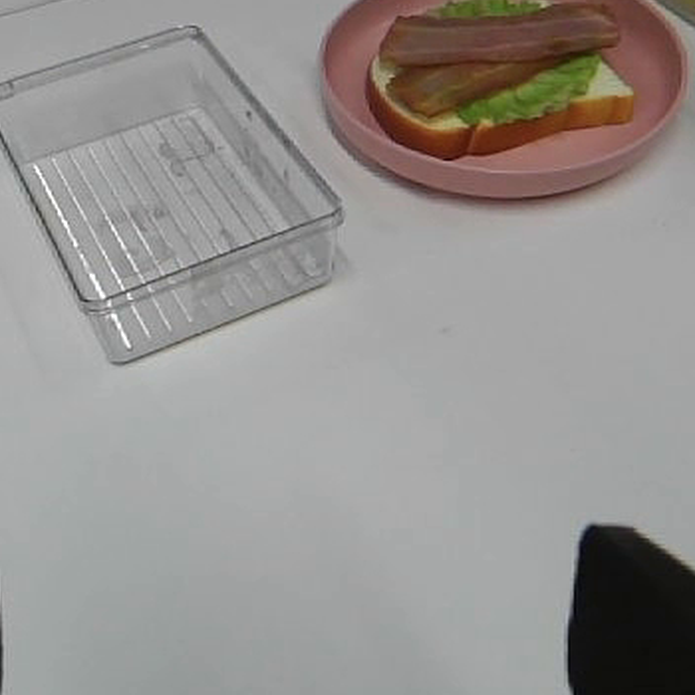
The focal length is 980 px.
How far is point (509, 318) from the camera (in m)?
0.479
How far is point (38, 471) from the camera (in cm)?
43.4
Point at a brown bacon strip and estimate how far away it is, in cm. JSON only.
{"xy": [431, 88], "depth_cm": 54.9}
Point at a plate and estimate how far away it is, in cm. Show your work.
Position in the image: (564, 161)
Opposite edges: (324, 80), (686, 80)
Apparent size = 686 - 324 = 362 px
True size: about 20.3 cm
Depth = focal length * true size / apparent size = 980 * 20.3 / 362 = 55.0 cm
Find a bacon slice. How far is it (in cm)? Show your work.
Position in the image: (558, 28)
Opposite edges: (379, 45), (619, 26)
Apparent size = sqrt((619 - 379)^2 + (45 - 26)^2) = 241 px
True size: about 13.7 cm
Depth = focal length * true size / apparent size = 980 * 13.7 / 241 = 55.7 cm
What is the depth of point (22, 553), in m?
0.407
